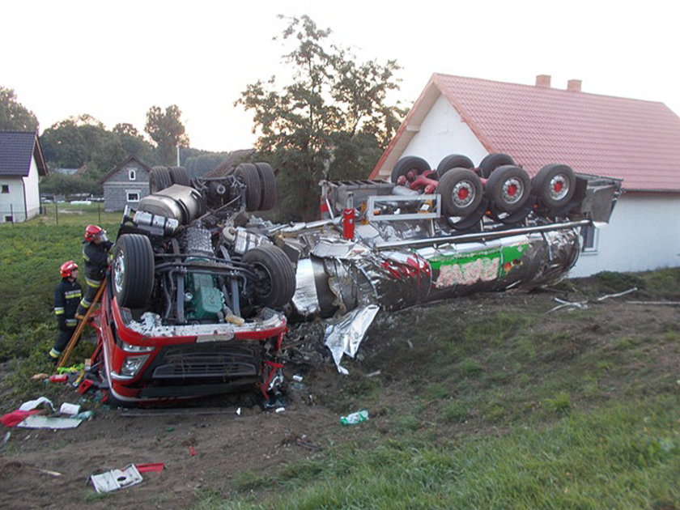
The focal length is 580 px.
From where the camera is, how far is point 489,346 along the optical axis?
693 centimetres

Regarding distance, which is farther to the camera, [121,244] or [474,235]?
[474,235]

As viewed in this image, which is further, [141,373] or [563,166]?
[563,166]

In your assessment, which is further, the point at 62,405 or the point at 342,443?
the point at 62,405

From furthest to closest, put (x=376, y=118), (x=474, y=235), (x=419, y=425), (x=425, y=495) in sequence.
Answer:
1. (x=376, y=118)
2. (x=474, y=235)
3. (x=419, y=425)
4. (x=425, y=495)

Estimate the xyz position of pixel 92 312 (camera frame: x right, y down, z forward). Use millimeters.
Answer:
(-3228, 755, 7566)

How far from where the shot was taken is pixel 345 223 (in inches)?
309

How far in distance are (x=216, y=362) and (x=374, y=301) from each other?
8.14 feet

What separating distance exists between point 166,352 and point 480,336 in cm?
386

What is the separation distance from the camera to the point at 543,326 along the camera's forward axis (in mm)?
7121

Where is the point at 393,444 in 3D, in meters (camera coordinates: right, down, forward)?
(0.41, 1.43, 4.36)

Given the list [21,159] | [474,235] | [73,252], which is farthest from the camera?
[21,159]

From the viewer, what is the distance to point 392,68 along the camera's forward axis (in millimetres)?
21422

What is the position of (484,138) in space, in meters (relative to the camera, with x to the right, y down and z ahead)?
(3.35, -2.71, 13.44)

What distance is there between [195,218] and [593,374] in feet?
16.6

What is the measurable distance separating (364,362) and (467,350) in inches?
49.4

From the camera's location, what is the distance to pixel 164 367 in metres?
5.31

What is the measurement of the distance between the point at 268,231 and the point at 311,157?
1327 centimetres

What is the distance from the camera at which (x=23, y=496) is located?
4.03 meters

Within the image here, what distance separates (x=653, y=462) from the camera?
3.11 m

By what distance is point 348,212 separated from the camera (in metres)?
7.88

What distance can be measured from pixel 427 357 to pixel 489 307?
67.4 inches

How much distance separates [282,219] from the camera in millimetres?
22125
